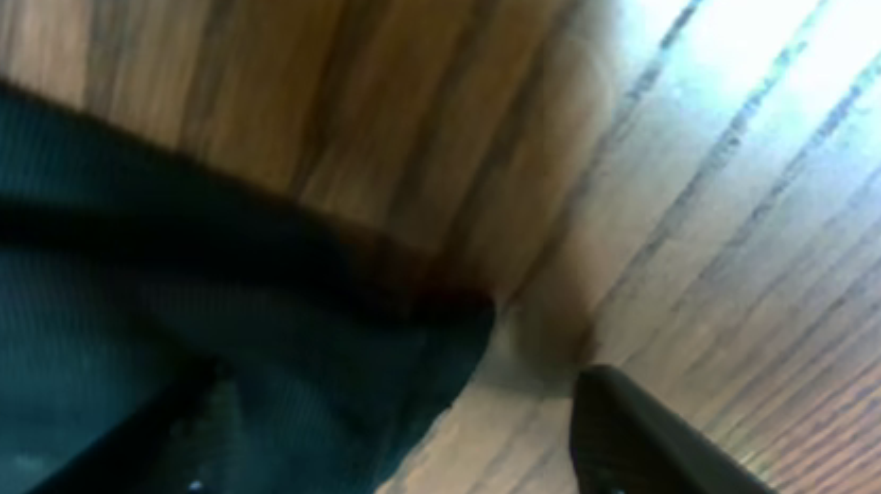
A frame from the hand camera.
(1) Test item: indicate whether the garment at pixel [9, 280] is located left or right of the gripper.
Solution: left
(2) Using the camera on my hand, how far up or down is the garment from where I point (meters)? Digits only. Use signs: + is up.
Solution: 0.022
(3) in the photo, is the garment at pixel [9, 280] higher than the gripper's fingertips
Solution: yes
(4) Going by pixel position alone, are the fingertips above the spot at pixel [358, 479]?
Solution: yes
